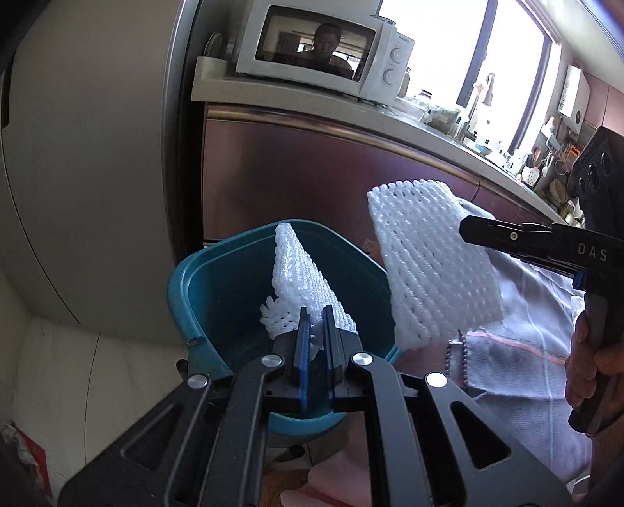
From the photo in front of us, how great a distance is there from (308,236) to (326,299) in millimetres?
170

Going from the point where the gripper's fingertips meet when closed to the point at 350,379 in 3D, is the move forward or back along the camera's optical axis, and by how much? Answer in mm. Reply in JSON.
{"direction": "back", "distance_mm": 58}

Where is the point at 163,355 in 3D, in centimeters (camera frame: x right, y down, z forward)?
(-51.7, 35.6, 64.0)

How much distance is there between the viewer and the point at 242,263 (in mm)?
261

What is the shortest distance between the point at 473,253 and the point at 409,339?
0.240ft

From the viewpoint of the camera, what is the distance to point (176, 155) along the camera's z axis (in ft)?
1.222

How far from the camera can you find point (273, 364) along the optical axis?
0.242 ft

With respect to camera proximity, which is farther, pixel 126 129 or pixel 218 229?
pixel 218 229

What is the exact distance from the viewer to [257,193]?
1.595 ft

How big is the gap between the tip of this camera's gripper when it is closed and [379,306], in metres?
0.157

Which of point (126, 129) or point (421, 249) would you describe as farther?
point (126, 129)

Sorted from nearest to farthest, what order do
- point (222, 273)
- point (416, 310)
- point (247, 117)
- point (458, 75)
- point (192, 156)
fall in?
point (416, 310)
point (222, 273)
point (247, 117)
point (192, 156)
point (458, 75)

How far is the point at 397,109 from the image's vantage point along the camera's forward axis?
66.0 cm

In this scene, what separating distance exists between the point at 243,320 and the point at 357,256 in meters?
0.177

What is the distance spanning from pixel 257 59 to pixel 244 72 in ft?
0.156

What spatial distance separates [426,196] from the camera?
0.168 m

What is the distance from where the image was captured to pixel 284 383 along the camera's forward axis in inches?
2.72

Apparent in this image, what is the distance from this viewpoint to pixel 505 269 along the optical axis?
0.230 m

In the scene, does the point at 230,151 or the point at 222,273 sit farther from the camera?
the point at 230,151

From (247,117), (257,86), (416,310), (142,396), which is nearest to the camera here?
(416,310)

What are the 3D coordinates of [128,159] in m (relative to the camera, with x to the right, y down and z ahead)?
(-0.307, -0.151, 0.282)

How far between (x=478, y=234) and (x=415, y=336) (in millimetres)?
79

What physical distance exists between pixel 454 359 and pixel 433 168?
0.503 m

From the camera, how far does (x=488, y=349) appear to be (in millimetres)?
138

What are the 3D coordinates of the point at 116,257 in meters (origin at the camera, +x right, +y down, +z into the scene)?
(-0.442, 0.013, 0.398)

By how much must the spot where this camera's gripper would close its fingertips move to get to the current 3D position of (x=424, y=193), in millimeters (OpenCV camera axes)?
(86, -80, 39)

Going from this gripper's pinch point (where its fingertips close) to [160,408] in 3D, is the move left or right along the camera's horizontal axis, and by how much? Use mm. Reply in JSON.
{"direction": "left", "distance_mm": 45}
